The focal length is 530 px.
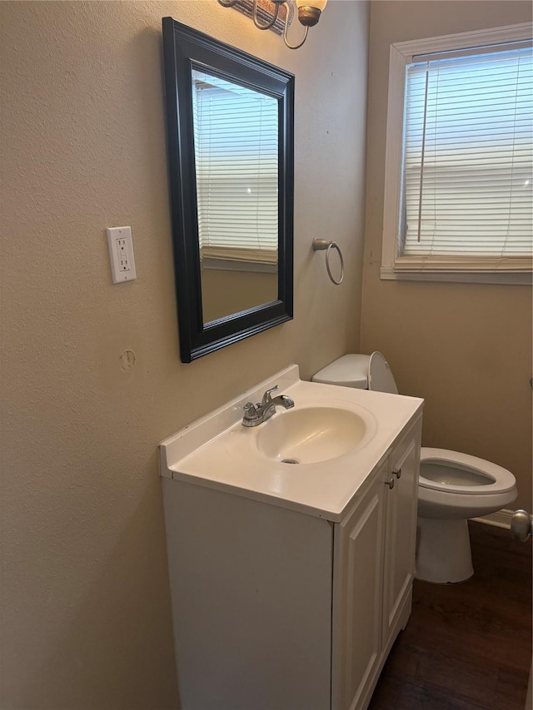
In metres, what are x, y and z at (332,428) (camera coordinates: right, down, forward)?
(0.21, 0.24, 1.72)

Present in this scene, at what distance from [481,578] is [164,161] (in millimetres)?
2011

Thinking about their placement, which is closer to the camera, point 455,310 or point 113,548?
point 113,548

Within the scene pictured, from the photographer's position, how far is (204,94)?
51.5 inches

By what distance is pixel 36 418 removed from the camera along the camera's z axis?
39.8 inches

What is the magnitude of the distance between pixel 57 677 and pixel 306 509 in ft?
2.06

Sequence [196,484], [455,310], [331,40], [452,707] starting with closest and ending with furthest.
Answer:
[196,484] < [452,707] < [331,40] < [455,310]

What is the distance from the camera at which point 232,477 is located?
1.30 m

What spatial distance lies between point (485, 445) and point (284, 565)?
159 cm

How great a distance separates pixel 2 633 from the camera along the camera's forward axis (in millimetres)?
996

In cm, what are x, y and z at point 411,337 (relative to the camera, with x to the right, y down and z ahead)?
(69, -8, 253)

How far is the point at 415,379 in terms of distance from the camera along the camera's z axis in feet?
8.45

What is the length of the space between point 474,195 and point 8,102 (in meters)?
1.95

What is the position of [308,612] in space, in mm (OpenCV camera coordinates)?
(98, 599, 1244)

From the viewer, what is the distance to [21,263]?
3.10 feet

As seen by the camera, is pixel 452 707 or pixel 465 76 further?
pixel 465 76

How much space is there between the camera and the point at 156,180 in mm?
1221

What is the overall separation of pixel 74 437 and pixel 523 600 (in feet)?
6.12

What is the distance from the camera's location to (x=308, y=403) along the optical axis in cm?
176

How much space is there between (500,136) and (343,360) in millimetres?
1120

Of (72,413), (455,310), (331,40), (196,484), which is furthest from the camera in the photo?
(455,310)

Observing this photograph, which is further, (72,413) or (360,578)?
(360,578)

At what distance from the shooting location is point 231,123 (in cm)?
144
